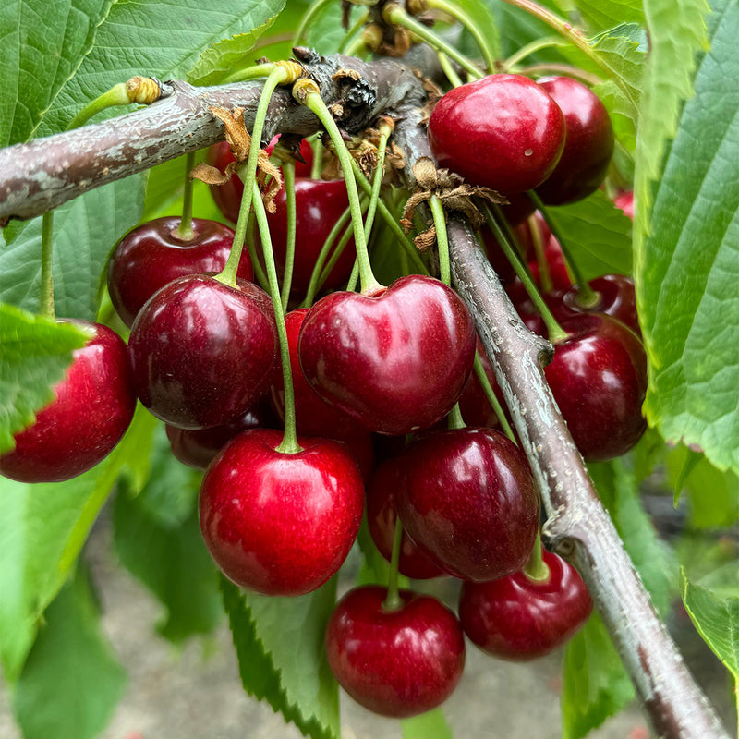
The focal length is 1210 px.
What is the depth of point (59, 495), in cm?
26.1
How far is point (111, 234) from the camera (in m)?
0.220
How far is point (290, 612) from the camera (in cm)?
24.2
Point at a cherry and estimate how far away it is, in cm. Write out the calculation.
Location: (391, 354)
Endpoints: (300, 359), (474, 348)
Apparent size = sqrt((474 - 300)^2 + (359 - 348)^2) = 174 px
Real size ≈ 2.5 cm
Distance from the camera = focal length * real size / apparent size = 1210 * 2.5 / 174 = 17.4 cm
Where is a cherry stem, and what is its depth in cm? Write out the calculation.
Location: (280, 321)
Endpoints: (254, 182), (295, 454)
Apparent size = sqrt((295 - 254)^2 + (454 - 182)^2) = 275 px
Real size ≈ 4.2 cm
Distance from the camera = focal length * real size / apparent size = 1210 * 4.2 / 275 = 18.5 cm
